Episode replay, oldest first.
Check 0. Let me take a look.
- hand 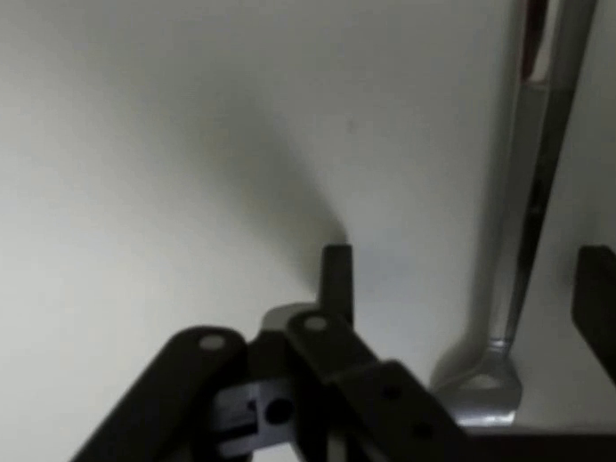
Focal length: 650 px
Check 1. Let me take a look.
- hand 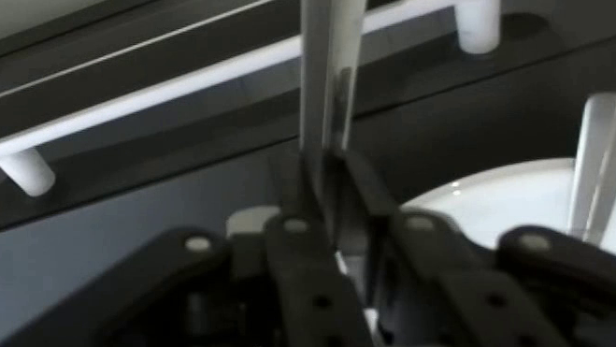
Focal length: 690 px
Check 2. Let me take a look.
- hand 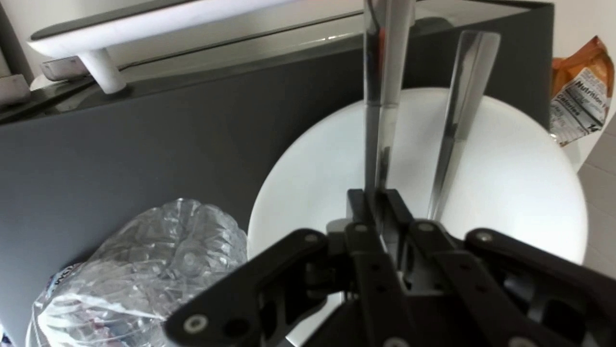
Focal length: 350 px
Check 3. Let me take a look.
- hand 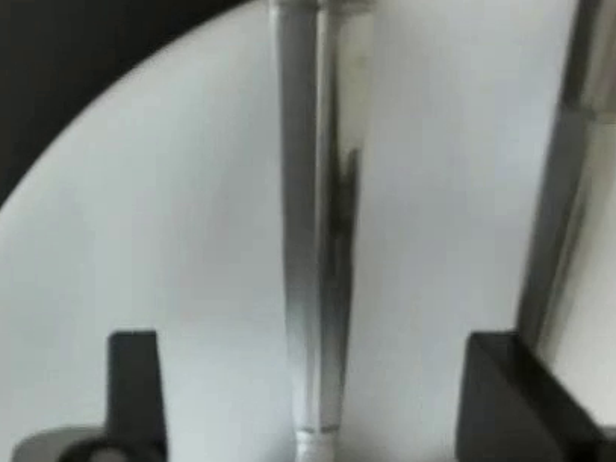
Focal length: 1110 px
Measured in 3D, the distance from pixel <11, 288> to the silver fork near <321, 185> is 5 cm.
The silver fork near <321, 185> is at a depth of 16 cm.
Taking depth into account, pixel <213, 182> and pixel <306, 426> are 4 cm apart.
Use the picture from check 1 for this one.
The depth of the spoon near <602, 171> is 21 cm.
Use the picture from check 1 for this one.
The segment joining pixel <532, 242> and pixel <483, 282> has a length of 2 cm.
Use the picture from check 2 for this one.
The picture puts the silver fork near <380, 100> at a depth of 14 cm.
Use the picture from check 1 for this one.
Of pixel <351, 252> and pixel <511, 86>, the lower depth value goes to pixel <351, 252>.
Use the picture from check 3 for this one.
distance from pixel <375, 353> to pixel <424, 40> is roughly 5 cm
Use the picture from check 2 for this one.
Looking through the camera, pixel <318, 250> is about 12 cm away.
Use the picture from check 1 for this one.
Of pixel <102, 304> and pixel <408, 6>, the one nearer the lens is pixel <102, 304>.
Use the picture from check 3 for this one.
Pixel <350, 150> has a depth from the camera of 16 cm.
